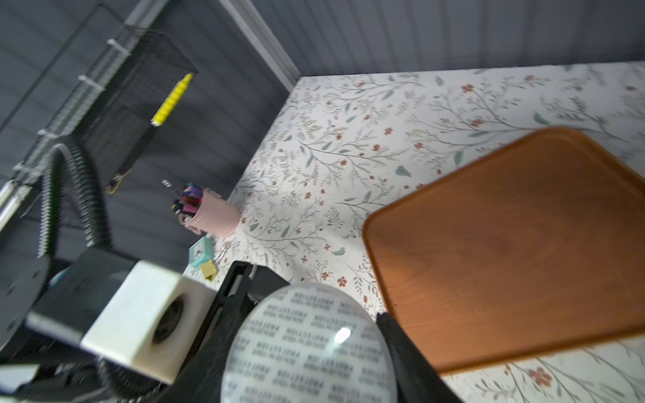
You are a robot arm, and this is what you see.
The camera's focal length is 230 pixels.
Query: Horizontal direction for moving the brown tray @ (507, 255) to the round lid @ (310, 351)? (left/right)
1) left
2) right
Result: 1
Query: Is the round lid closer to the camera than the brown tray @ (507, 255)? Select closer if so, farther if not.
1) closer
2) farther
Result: 1
